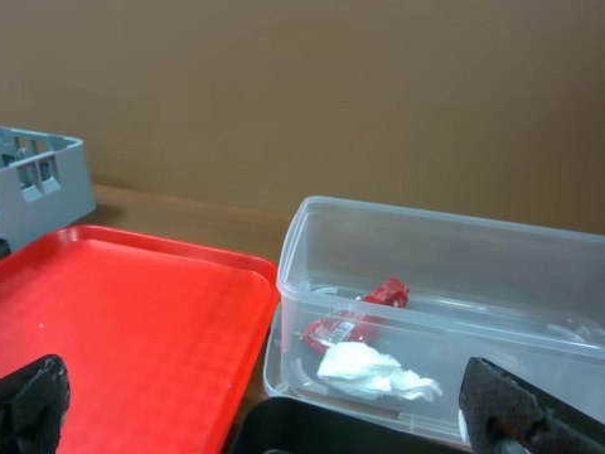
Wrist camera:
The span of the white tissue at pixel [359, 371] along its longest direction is 3 in.
